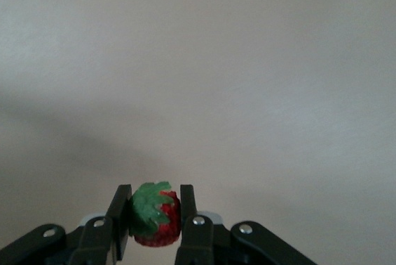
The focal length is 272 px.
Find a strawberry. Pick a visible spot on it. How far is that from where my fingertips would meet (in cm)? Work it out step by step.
Where the fingertips would meet: pixel (155, 198), depth ≈ 16.4 cm
Strawberry: pixel (155, 215), depth ≈ 12.5 cm
Ahead = object depth − fingertip depth = 12.5 − 16.4 = -3.9 cm
Right of the fingertips ≈ 0.2 cm
Down from the fingertips ≈ -0.6 cm
Distance = √(ahead² + right² + down²) = √((-3.9)² + 0.2² + (-0.6)²) = 4.0 cm
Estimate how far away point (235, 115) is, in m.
0.313
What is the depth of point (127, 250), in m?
0.310
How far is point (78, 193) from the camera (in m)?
0.318
